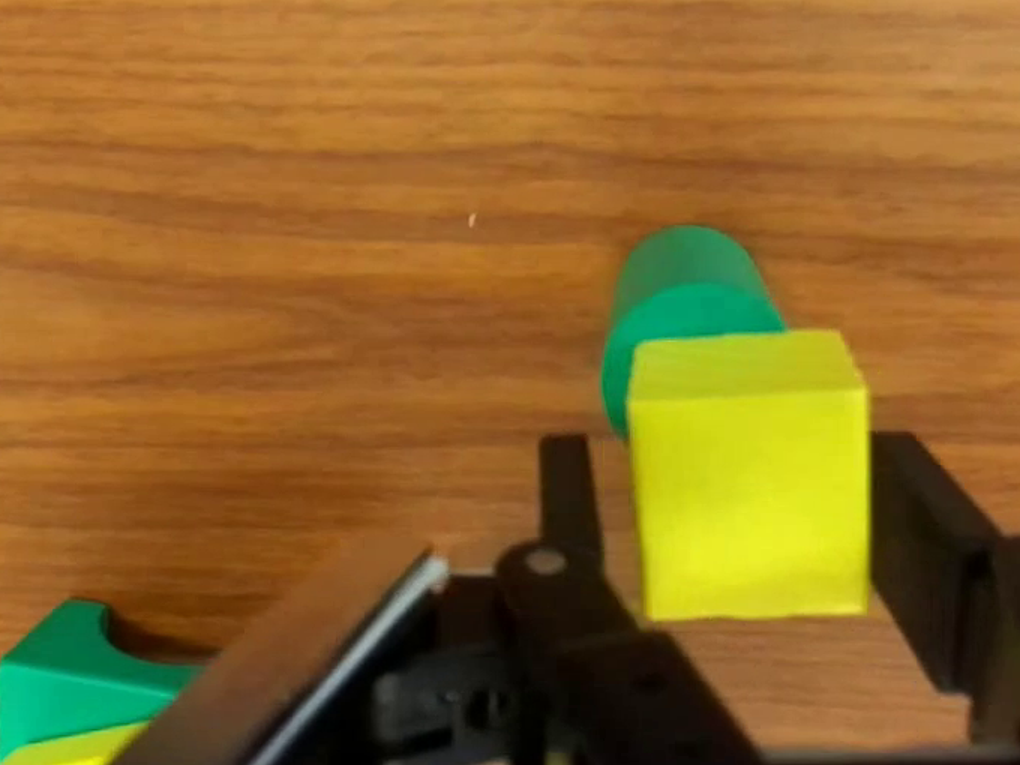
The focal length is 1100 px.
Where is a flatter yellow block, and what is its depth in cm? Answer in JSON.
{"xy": [746, 401], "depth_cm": 14.0}
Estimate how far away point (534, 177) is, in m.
0.222
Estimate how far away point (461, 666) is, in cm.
11.6
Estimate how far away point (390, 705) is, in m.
0.111
